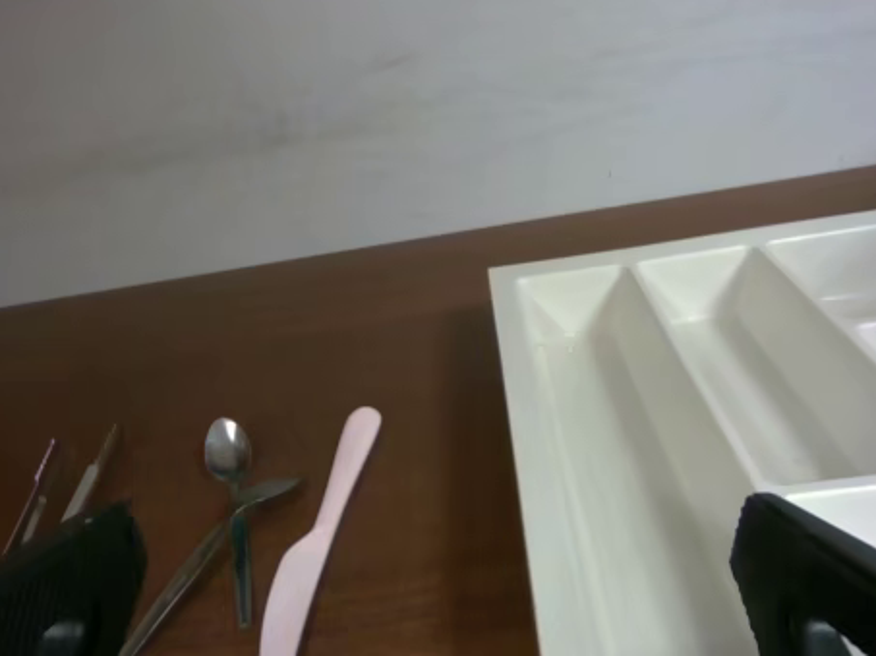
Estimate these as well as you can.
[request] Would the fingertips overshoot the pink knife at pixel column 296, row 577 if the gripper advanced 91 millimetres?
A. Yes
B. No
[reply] B
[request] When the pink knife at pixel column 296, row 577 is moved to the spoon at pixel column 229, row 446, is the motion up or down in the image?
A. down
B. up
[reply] B
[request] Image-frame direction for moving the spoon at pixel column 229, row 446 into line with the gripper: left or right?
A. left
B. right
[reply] B
